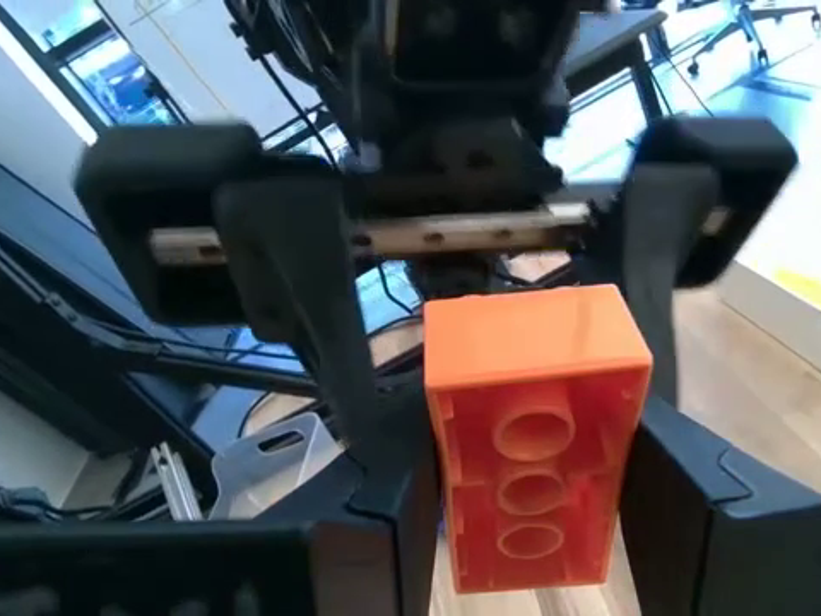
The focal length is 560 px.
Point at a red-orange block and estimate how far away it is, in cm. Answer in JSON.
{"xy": [537, 353], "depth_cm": 8.1}
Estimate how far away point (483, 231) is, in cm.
15.9
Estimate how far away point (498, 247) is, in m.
0.162
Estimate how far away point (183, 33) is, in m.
2.433
